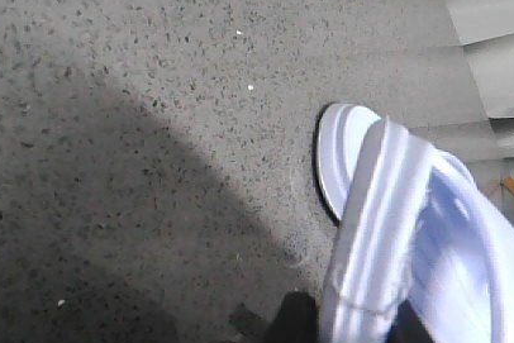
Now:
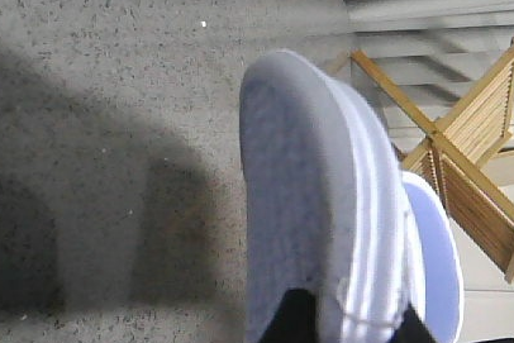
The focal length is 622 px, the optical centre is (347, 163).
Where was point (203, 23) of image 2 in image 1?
hidden
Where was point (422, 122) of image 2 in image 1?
out of view
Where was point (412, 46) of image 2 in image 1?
out of view
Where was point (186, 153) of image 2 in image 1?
hidden
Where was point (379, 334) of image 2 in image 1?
moved
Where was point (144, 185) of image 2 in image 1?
hidden
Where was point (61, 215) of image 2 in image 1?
out of view
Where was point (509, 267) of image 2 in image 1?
out of view
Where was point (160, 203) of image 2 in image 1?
hidden
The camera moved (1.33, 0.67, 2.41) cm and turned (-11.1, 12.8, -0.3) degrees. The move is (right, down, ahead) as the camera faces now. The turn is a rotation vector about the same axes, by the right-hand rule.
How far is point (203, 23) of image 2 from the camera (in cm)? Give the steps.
Same point in image 1: hidden, so can't triangulate
Depth ≈ 43.2 cm
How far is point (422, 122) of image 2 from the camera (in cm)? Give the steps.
Same point in image 1: out of view, so can't triangulate
Depth ≈ 96.7 cm
